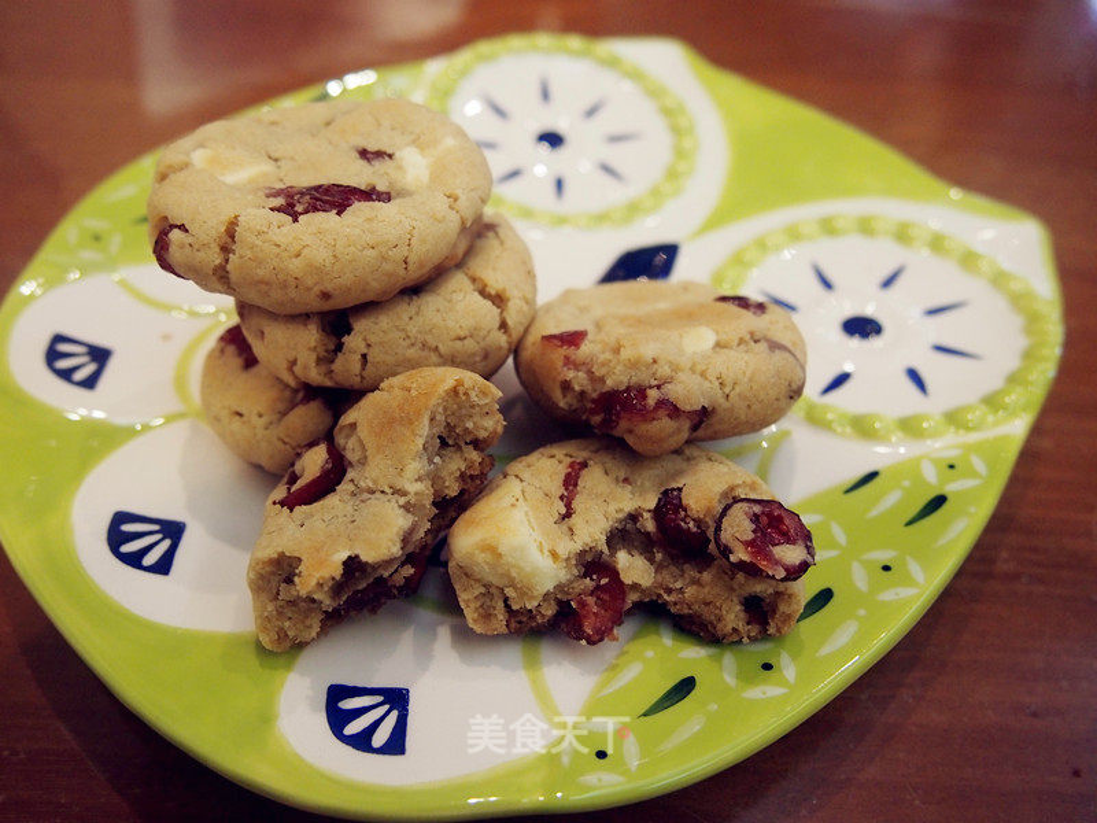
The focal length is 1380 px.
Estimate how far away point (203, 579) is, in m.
0.211
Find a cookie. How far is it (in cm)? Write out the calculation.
Location: (628, 545)
Endpoints: (447, 542), (812, 550)
Size in the image = sqrt((812 - 447)**2 + (550 - 542)**2) = 365 px
True size ~ 5.4 cm
Depth = focal length * true size / size in the image = 1380 * 5.4 / 365 = 20.4 cm
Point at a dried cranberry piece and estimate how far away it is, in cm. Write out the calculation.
Location: (322, 198)
Endpoints: (268, 196), (391, 195)
Size in the image = sqrt((391 - 268)**2 + (196 - 195)**2) = 123 px
True size ~ 1.8 cm
Depth = focal length * true size / size in the image = 1380 * 1.8 / 123 = 20.2 cm
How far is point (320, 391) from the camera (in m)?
0.218
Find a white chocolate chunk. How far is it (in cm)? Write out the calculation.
Location: (506, 547)
Endpoints: (476, 510), (543, 595)
Size in the image = sqrt((543 - 476)**2 + (595 - 510)**2) = 108 px
True size ~ 1.5 cm
Depth = focal length * true size / size in the image = 1380 * 1.5 / 108 = 19.2 cm
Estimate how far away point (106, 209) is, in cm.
26.9
